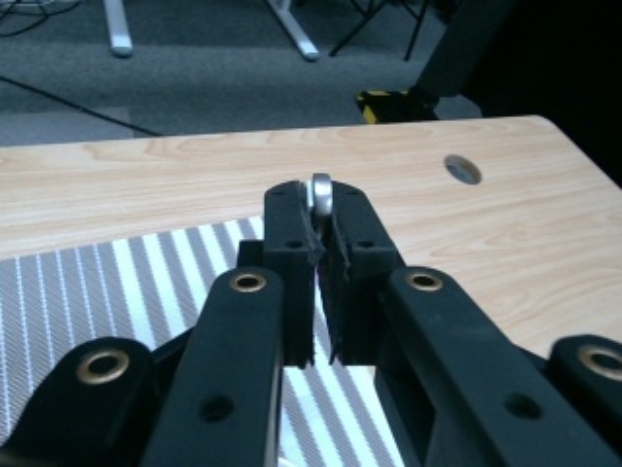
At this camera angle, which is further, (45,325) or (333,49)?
(333,49)

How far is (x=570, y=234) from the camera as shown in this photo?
499 mm

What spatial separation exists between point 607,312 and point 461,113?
52.91 inches

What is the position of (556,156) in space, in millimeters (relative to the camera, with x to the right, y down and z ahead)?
(339, -106, 602)

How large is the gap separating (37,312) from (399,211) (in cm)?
32.3

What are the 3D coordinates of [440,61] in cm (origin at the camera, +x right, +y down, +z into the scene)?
(45.1, -60.5, 150.4)

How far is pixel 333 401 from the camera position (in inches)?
11.34

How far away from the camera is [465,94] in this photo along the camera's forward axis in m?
1.65

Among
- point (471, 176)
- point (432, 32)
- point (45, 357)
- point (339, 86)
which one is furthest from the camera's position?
point (432, 32)

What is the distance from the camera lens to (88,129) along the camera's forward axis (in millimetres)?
1224

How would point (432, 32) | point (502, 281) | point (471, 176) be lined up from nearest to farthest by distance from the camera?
point (502, 281) < point (471, 176) < point (432, 32)

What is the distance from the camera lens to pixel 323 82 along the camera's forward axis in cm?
173.9

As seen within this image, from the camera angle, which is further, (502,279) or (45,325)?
(502,279)

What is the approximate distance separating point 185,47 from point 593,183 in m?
1.48

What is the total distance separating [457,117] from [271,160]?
1.39 metres

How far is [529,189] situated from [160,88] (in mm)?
1255

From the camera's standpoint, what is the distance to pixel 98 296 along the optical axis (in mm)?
278

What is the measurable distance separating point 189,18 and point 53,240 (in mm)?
1727

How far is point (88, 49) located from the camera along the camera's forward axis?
141.6cm

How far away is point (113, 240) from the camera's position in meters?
0.31

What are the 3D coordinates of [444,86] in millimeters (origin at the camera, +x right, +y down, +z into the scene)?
(478, -531, 1549)

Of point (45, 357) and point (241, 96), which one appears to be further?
point (241, 96)

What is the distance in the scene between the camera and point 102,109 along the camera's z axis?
1268mm
